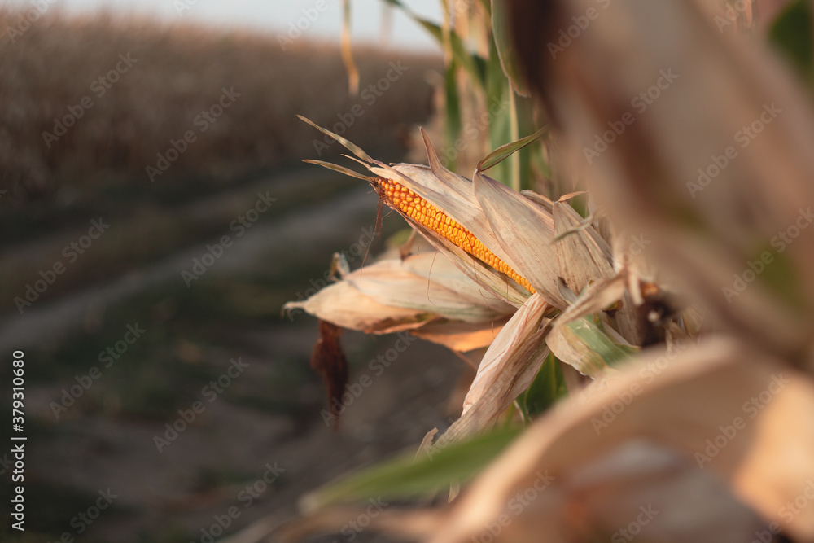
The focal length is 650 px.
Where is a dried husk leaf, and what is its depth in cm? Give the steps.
Pixel: (503, 370)
Opposite edges: (444, 445), (545, 302)
Size in pixels = sqrt((545 - 444)**2 + (445 - 302)**2) = 175 px
Actual size ~ 12.2 cm
Depth = focal length * actual size / size in pixels = 650 * 12.2 / 175 = 45.3 cm
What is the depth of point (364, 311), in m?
0.612
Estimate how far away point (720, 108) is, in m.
0.219
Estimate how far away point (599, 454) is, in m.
0.249
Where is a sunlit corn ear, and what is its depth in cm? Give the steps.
Pixel: (444, 217)
Opposite edges: (300, 116), (531, 292)
Size in pixels = sqrt((531 - 300)**2 + (292 - 116)**2) = 290 px
Actual size ~ 22.3 cm
Depth = focal length * actual size / size in pixels = 650 * 22.3 / 290 = 50.0 cm
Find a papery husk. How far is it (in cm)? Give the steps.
Pixel: (405, 298)
Opposite edges: (288, 303), (513, 308)
Size in pixels = sqrt((513 - 288)**2 + (308 - 303)**2) = 225 px
Actual size ~ 20.7 cm
Depth = focal length * actual size / size in pixels = 650 * 20.7 / 225 = 59.8 cm
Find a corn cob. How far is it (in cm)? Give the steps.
Pixel: (443, 226)
Opposite edges: (376, 179), (534, 290)
Size in pixels = sqrt((534 - 376)**2 + (290 - 179)**2) = 193 px
Actual size ~ 14.8 cm
Depth = focal length * actual size / size in pixels = 650 * 14.8 / 193 = 49.8 cm
